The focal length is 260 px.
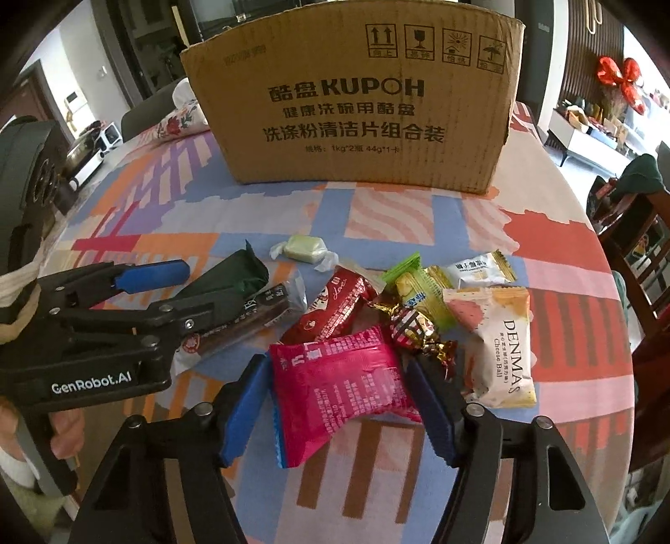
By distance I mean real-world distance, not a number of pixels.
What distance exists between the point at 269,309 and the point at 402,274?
73 mm

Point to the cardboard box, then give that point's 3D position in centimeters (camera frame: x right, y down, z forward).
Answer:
(360,104), at (1.4, -11.8, 13.5)

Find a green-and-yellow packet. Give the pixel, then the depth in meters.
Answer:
(419, 293), 0.128 meters

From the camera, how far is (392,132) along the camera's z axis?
0.150 metres

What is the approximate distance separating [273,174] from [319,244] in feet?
0.322

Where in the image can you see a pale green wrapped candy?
(303, 249)

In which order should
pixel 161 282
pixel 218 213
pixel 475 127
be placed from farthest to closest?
pixel 218 213 > pixel 161 282 > pixel 475 127

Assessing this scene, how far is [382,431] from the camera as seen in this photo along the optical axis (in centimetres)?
10.9

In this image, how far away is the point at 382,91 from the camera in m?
0.124

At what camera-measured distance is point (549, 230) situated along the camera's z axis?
153 mm

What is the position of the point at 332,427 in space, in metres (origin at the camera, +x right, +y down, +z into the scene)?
(-0.002, 0.052, 0.087)

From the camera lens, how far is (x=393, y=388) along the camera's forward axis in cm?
9.7

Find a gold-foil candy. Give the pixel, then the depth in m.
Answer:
(414, 331), 0.114 m

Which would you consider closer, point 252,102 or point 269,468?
point 269,468

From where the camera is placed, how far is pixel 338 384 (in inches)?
3.71

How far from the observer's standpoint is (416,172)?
17.7cm

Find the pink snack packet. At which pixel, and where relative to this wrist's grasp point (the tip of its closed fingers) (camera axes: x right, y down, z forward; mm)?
(344, 385), offset (1, 1, -35)

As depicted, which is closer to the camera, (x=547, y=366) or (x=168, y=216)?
(x=547, y=366)

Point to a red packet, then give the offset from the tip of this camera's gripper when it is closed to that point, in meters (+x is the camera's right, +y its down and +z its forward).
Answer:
(335,309), offset (-0.003, -0.026, -0.003)

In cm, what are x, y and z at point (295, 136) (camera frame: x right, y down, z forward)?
(-3.3, -11.4, 16.7)

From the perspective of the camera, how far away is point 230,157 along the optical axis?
0.635 feet

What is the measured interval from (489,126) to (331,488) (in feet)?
0.746

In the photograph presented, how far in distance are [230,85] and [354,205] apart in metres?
0.133
